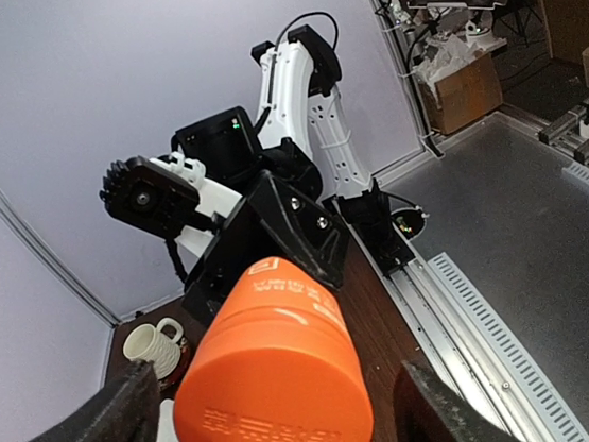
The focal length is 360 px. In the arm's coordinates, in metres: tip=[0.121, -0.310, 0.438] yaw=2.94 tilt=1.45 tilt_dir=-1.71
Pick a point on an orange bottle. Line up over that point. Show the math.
Orange bottle: pixel (275, 372)
Where the gripper would land: (277, 383)
Gap right in the picture ≈ 0.010 m
Gap up in the picture ≈ -0.007 m (measured parallel to the ground, though from here the point appears above the landing spot)
Picture right, in the arm's axes = (cos(yaw), sin(yaw)) = (cos(2.94), sin(2.94)) = (-0.980, 0.200)
Picture up, in the arm's axes = (-sin(yaw), cos(yaw)) = (-0.200, -0.980)
Move = gap right * picture right + gap up * picture up = 0.010 * (-0.980, 0.200) + (-0.007) * (-0.200, -0.980) = (-0.008, 0.009) m
Target = tip + move = (0.121, -0.310) + (-0.008, 0.009) = (0.113, -0.301) m
Distance to move = sqrt((-0.008)^2 + 0.009^2) = 0.012 m
Lined up before moving (within 0.02 m)? 0.012 < 0.02, so yes
